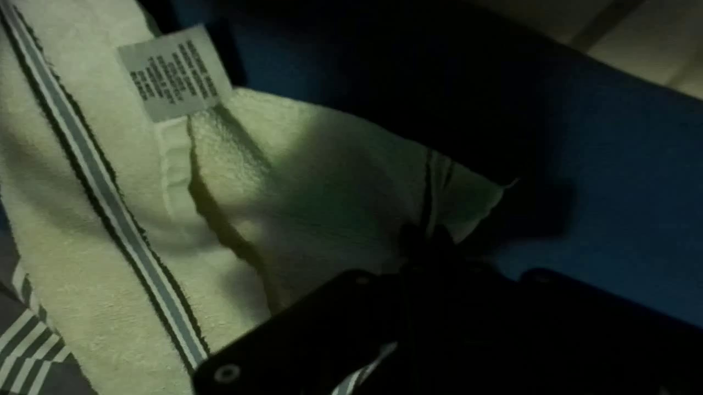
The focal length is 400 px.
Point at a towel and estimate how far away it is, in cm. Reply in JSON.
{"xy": [189, 217], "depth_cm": 18.1}
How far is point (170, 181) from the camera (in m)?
0.175
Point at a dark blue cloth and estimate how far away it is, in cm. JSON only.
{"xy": [469, 85], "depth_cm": 16.8}
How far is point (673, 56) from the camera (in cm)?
16.3
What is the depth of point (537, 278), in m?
0.121
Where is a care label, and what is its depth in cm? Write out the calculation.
Location: (172, 63)
Opposite edges: (134, 86), (220, 60)
Size in the image = √((220 − 134)² + (86 − 60)²) = 90 px
Physical size ≈ 3.7 cm
Depth = focal length × physical size ÷ size in the image = 400 × 3.7 ÷ 90 = 16.4 cm
